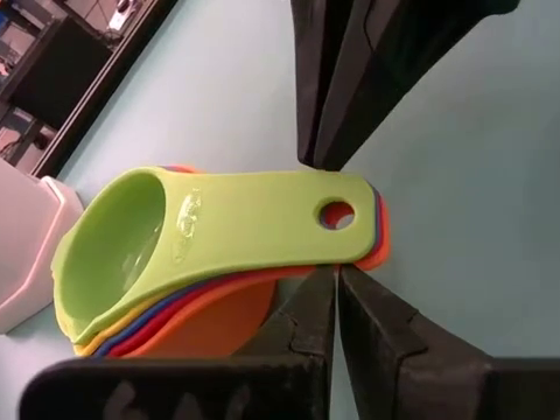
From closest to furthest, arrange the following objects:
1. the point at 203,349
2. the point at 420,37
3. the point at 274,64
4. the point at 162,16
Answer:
the point at 420,37 < the point at 203,349 < the point at 274,64 < the point at 162,16

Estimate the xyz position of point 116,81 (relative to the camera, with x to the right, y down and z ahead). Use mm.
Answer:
(-174, -138, 413)

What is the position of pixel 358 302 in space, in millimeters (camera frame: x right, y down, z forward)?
(17, 19, 78)

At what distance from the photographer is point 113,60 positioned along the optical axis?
418mm

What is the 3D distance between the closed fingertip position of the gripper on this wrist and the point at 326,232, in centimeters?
1.4

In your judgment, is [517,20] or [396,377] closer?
[396,377]

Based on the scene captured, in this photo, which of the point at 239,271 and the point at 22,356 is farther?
the point at 22,356

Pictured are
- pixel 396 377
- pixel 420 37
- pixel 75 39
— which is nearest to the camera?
pixel 396 377

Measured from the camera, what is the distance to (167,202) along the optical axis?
0.135m

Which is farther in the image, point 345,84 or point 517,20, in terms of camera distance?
point 517,20

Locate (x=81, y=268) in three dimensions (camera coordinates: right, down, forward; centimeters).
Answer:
(-8.5, 2.5, 16.5)

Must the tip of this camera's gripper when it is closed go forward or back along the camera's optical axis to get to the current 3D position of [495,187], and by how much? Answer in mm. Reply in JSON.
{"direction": "forward", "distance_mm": 30}

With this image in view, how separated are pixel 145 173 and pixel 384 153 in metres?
0.106

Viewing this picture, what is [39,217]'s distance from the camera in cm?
28.5

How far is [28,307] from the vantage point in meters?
0.284

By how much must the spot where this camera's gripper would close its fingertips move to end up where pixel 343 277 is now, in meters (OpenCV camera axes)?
(0.000, -0.004, -0.015)

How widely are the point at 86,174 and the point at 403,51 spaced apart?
316mm

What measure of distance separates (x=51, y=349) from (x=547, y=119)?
12.01 inches

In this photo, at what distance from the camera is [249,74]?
0.271 m

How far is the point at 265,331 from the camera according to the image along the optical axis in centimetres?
6.6

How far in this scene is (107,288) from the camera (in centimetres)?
16.4

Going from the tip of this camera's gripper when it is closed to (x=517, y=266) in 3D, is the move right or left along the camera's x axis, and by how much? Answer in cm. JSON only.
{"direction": "right", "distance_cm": 6.4}

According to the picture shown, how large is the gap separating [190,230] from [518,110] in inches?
5.34

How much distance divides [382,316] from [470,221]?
8.7 cm

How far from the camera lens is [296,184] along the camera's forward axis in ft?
0.395

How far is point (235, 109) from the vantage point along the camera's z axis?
0.852 ft
